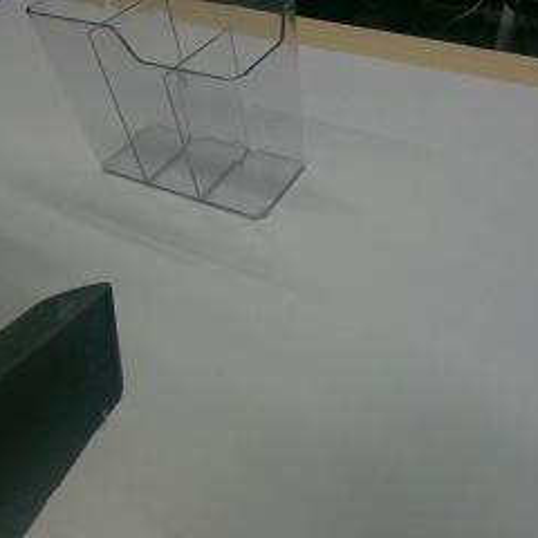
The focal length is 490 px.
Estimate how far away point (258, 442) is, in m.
0.193
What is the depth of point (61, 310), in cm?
7.3
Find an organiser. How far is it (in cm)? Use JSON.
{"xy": [178, 68], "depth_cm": 22.3}
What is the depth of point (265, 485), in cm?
18.2
